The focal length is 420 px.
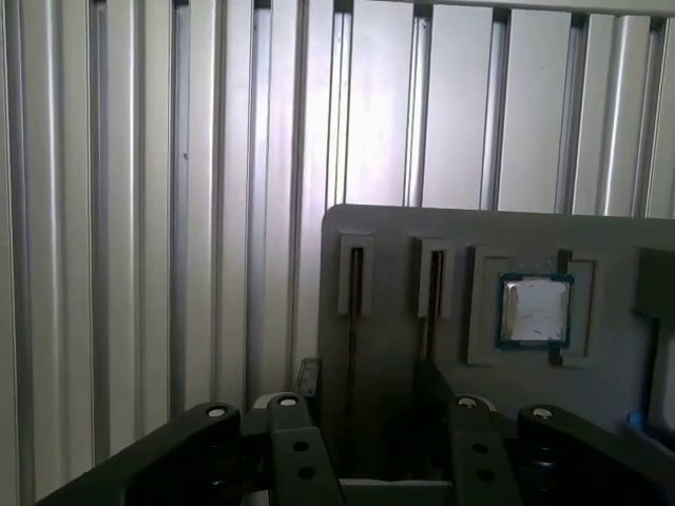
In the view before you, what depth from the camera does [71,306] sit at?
0.704 feet

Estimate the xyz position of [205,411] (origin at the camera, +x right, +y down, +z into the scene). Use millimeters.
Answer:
(-34, 39, 105)

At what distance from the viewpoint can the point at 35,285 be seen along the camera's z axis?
213mm

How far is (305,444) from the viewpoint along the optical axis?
0.091 meters

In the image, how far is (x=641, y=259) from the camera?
20.5 centimetres

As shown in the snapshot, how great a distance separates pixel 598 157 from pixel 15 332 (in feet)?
1.037

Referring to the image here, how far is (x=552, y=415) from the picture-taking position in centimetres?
10.6

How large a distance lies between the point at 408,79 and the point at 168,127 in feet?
0.400

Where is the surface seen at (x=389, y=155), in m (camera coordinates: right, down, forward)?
(0.026, -0.052, 0.209)

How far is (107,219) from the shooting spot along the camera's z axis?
21.1 cm

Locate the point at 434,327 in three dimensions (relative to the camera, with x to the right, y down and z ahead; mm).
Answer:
(47, 34, 204)

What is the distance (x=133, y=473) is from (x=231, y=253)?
0.143m

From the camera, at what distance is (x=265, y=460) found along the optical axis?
4.12 inches

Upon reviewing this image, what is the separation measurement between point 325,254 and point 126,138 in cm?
11.5

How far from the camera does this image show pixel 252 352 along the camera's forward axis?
8.63 inches

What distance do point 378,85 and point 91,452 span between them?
24.5 centimetres

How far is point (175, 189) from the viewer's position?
0.211m

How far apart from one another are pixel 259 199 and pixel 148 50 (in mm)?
91
